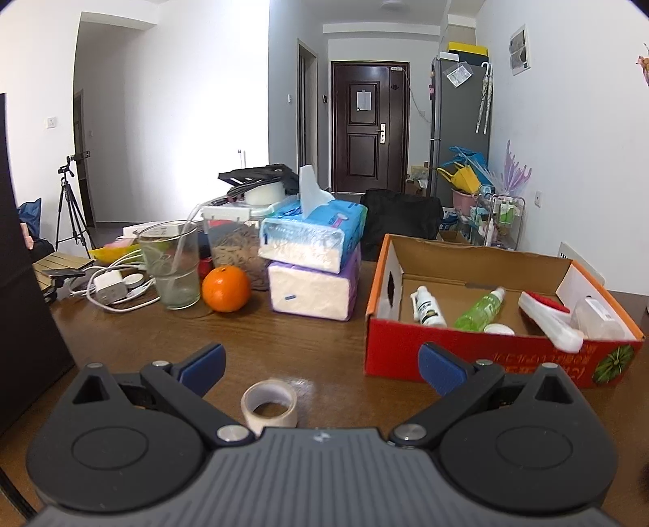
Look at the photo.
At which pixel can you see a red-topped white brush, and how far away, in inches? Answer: 547,314, 9.1 in
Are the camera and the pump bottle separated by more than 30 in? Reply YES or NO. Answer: This image doesn't seem to have a pump bottle in it.
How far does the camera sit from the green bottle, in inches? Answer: 12.9 in.
